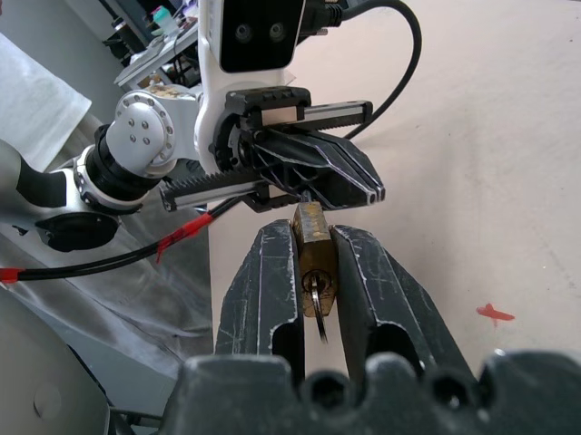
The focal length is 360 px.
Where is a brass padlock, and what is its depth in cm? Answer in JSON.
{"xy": [312, 250], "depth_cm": 8.8}
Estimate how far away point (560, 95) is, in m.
0.242
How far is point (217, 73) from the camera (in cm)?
18.0
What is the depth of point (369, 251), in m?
0.078
